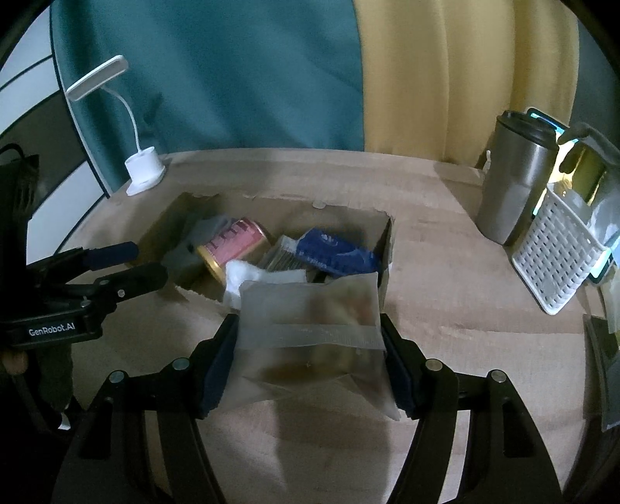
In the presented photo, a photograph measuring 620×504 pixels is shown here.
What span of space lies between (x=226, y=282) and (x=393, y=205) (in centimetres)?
24.6

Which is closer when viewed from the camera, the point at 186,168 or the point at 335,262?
the point at 335,262

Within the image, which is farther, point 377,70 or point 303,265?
point 377,70

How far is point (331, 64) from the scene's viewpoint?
0.314m

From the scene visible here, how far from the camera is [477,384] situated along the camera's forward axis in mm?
61

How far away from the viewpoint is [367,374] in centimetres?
8.8

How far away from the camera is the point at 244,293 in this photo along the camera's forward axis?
11.7 centimetres

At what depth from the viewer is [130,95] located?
394 mm

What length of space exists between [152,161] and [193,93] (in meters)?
0.185

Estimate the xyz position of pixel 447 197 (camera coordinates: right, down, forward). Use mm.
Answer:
(220, -89, 321)

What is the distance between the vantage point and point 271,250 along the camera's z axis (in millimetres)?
236

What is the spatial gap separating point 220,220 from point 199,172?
28.1 centimetres

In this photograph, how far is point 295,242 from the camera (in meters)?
0.238

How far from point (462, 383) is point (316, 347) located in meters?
0.062

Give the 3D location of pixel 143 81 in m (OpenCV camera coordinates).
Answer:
(-0.402, -0.424, 0.364)

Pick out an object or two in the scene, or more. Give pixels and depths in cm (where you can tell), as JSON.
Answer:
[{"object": "blue packet", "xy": [336, 252], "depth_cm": 20.2}, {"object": "white perforated basket", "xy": [553, 252]}, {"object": "white desk lamp", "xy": [145, 171], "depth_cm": 44.9}, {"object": "yellow lid", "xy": [212, 265], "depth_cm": 20.6}, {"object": "steel tumbler", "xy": [511, 182]}, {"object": "translucent zip bag", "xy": [310, 333], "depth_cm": 9.8}]

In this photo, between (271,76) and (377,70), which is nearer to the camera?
(377,70)

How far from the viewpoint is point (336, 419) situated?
15.6cm
